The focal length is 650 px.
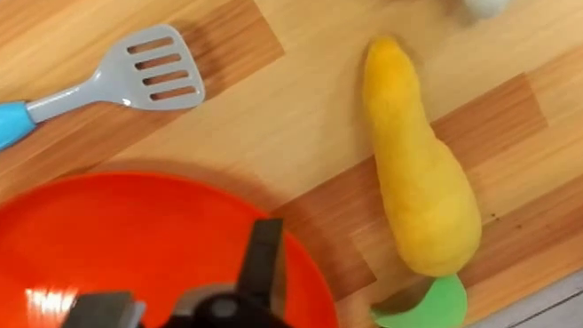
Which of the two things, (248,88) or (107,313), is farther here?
(248,88)

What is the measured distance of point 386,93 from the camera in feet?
0.892

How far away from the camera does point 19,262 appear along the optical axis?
1.033 ft

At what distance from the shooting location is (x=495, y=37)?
27.6 centimetres

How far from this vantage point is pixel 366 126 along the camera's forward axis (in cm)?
29.4

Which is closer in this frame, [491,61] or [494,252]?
[491,61]

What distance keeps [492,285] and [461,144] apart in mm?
81

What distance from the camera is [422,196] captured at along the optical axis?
0.279m

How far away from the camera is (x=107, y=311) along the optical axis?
113 millimetres

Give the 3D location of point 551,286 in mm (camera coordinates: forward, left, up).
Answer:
(327, -135, -64)

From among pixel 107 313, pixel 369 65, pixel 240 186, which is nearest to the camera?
pixel 107 313

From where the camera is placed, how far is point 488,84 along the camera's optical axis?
0.934 ft

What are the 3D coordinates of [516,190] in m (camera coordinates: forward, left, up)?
(0.305, -0.109, -0.013)

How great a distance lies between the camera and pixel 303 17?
275mm

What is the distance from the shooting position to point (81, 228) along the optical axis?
309mm

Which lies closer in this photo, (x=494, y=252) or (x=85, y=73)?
(x=85, y=73)

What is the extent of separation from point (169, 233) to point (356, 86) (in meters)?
0.110

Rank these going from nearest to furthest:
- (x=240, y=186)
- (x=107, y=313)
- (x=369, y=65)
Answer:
(x=107, y=313), (x=369, y=65), (x=240, y=186)

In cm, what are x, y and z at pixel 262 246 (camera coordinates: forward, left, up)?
(14.4, 0.6, -1.8)

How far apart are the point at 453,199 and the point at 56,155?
17.7cm

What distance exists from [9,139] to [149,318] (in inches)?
4.38

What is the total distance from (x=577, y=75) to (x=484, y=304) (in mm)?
126

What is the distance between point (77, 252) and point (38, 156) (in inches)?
1.90
